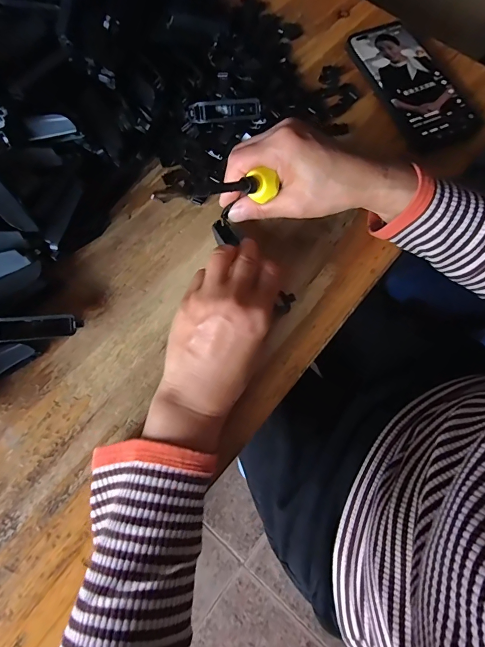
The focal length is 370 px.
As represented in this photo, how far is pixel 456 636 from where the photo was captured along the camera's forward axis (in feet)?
0.583

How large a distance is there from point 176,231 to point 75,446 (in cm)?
19.6

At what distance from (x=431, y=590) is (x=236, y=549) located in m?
0.845

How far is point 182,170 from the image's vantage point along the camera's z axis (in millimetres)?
348

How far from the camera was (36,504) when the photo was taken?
27.1 centimetres

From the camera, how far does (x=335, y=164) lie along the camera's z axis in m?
0.249

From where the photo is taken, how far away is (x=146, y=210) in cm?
34.1

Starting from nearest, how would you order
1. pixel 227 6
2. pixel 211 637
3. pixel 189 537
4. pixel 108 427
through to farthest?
pixel 189 537 → pixel 108 427 → pixel 227 6 → pixel 211 637

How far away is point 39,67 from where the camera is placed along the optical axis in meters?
0.302

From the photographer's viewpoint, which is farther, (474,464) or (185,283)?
(185,283)

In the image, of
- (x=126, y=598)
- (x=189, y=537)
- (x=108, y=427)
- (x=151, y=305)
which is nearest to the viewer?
(x=126, y=598)

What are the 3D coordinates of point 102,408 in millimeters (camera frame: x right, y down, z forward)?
(-109, 64, 290)

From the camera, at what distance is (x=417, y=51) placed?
385mm

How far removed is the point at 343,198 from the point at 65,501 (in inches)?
11.62

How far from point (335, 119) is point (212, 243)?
19.6cm

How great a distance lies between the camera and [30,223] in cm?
28.2

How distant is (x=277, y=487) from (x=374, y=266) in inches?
9.93

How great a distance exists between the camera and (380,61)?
1.246 feet

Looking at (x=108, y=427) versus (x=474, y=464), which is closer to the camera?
(x=474, y=464)

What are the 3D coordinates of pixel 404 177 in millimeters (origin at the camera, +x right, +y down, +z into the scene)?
(119, -109, 264)

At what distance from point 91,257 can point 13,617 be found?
26.0 centimetres

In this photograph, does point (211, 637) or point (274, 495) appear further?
point (211, 637)

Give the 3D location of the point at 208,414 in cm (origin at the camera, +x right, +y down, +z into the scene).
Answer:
(-2.3, 5.7, 24.5)
